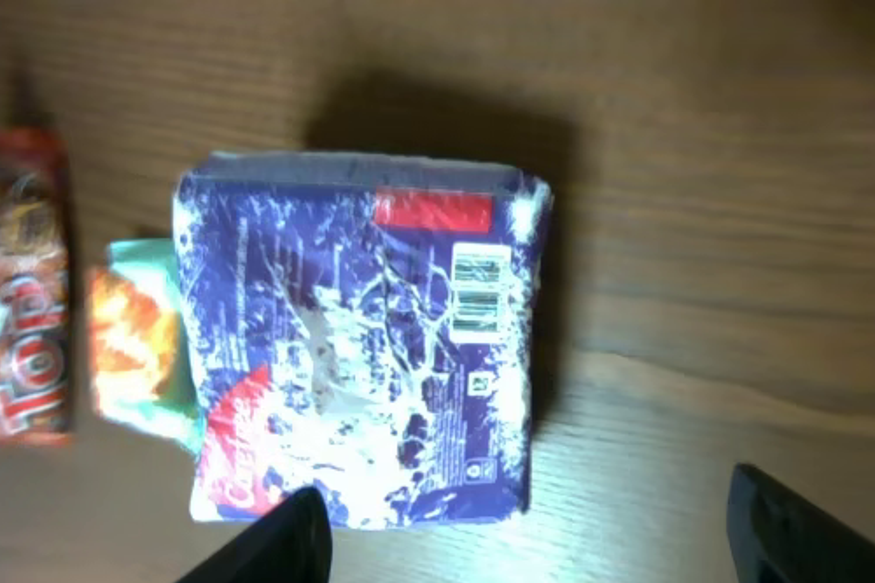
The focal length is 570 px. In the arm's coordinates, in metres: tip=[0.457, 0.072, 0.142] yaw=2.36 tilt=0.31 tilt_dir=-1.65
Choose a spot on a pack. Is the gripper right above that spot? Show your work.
Pack: at (363, 342)
Spot straight below the gripper: (587, 329)
Gap right in the picture: about -0.068 m
Gap up in the picture: about 0.007 m (as if seen from straight overhead; perspective puts the point's pixel below the landing spot)
Picture right, in the arm's axes = (cos(yaw), sin(yaw)) = (cos(2.36), sin(2.36)) = (-0.710, 0.704)
Picture up, in the arm's axes = (-sin(yaw), cos(yaw)) = (-0.704, -0.710)
Move = gap right * picture right + gap up * picture up = -0.068 * (-0.710, 0.704) + 0.007 * (-0.704, -0.710) = (0.043, -0.053) m
Target = tip + move = (0.457, 0.072) + (0.043, -0.053) = (0.500, 0.019) m
Distance to move = sqrt(0.043^2 + (-0.053)^2) = 0.068 m
Lined up (within 0.02 m)? 0.068 >= 0.02, so no
